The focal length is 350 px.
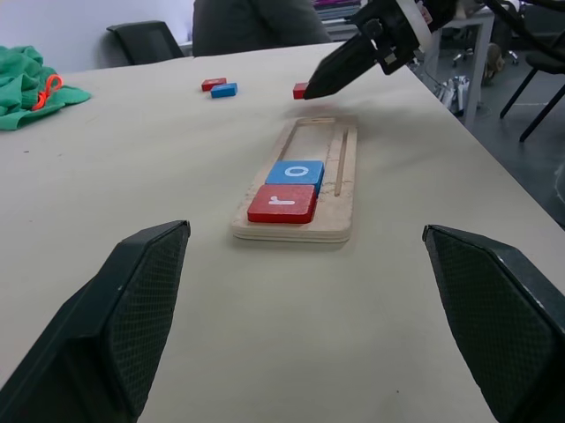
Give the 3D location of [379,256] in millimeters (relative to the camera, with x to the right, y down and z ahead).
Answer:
(44, 20, 158)

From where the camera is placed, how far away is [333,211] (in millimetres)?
179

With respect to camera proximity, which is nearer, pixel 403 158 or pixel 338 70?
pixel 403 158

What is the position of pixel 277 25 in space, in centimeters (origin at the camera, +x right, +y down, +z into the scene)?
(-1.0, -45.8, 83.5)

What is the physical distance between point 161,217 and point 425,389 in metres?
0.16

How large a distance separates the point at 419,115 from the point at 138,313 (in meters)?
0.29

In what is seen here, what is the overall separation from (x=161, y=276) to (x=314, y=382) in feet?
0.20

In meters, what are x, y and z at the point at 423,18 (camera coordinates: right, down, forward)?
(0.105, -0.146, 0.255)

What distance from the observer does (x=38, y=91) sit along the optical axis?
1.525 feet

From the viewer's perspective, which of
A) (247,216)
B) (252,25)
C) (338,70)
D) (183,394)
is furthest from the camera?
(252,25)

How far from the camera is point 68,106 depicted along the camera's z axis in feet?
1.53

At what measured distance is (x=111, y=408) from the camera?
6.1cm

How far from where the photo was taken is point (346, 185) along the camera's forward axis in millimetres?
200

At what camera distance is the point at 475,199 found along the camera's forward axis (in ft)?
0.62

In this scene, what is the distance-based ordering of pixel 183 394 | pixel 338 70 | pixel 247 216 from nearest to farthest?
pixel 183 394, pixel 247 216, pixel 338 70

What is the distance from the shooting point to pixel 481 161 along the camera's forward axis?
224 mm

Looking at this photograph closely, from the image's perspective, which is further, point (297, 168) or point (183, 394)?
point (297, 168)

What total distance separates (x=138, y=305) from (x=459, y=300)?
2.89 inches

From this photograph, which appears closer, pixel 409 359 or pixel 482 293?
pixel 482 293

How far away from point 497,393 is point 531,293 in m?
0.02

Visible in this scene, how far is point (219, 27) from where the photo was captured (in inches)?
34.49

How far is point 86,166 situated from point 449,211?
27.2 cm

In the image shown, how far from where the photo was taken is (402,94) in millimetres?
354
